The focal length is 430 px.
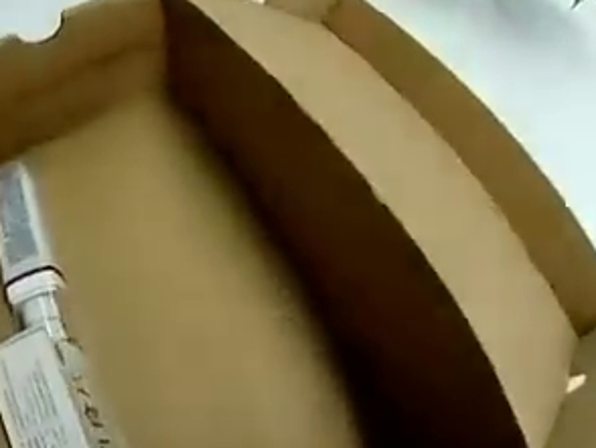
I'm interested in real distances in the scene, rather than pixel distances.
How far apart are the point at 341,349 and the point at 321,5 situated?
259 mm

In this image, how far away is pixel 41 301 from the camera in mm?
169

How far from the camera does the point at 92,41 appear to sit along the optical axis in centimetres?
21.7

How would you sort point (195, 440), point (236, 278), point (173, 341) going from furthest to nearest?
point (236, 278)
point (173, 341)
point (195, 440)

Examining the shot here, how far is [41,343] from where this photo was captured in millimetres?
124

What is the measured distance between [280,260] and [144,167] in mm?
100

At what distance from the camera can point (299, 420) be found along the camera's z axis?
18.1cm

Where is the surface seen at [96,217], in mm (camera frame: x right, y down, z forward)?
(-112, -6, 222)

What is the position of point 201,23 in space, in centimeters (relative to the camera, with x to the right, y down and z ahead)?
(-4.3, -10.7, 20.4)

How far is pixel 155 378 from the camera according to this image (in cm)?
18.0

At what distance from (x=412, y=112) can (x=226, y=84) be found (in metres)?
0.132

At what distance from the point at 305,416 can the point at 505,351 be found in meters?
0.098

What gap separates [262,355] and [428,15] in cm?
39.3

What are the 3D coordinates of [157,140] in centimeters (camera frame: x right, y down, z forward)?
(-8.6, -5.4, 25.6)

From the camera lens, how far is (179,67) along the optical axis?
0.835 feet

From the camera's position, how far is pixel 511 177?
0.246 m

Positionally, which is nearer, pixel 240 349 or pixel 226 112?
pixel 240 349

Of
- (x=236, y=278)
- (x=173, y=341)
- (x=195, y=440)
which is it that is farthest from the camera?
(x=236, y=278)

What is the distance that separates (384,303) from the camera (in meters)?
0.163

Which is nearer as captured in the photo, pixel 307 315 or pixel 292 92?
pixel 292 92

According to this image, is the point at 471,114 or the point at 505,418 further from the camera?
the point at 471,114

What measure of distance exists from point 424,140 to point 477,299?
127mm

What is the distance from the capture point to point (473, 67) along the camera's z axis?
1.190 ft
